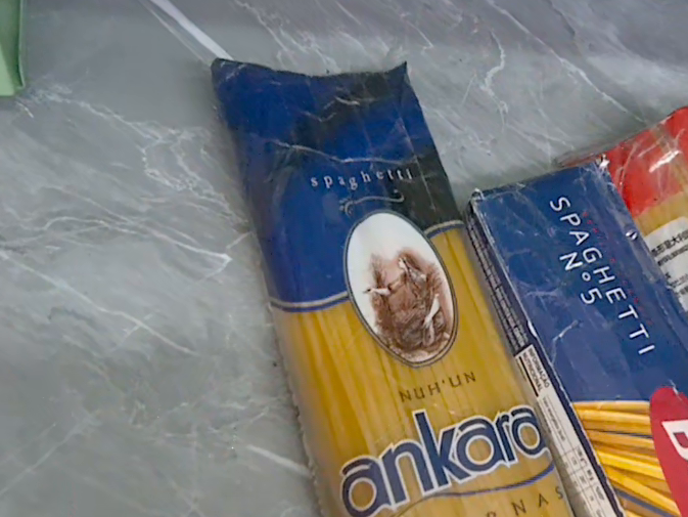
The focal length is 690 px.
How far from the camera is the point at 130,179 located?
276 millimetres

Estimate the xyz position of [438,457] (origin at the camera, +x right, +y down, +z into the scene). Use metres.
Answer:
(0.030, 0.057, 0.211)

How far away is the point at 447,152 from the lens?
31.1 centimetres

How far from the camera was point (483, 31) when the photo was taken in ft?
1.160

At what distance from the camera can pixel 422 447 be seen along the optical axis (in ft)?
0.689

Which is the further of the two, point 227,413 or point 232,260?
point 232,260

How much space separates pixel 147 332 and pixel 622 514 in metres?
0.169

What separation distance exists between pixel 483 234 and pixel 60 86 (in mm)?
167

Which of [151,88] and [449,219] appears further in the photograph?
[151,88]

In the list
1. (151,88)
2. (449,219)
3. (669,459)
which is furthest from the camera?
(151,88)

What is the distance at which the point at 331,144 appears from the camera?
26.3 centimetres

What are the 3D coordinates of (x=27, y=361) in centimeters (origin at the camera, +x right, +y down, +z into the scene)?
(-9.5, 3.0, 24.0)

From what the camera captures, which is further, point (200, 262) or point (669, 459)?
point (200, 262)

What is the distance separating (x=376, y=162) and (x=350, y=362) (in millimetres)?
77

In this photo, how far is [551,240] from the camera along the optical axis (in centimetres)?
25.3

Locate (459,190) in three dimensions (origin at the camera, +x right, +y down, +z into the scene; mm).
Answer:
(52, -28, 303)

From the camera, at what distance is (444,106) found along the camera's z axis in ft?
1.064

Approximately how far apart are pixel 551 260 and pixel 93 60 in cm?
19.2

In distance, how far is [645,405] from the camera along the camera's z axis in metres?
0.222

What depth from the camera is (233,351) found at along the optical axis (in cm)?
25.1

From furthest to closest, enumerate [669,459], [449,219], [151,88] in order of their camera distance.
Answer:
[151,88]
[449,219]
[669,459]

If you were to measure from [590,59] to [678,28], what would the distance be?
0.081 meters

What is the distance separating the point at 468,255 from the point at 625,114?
155 mm
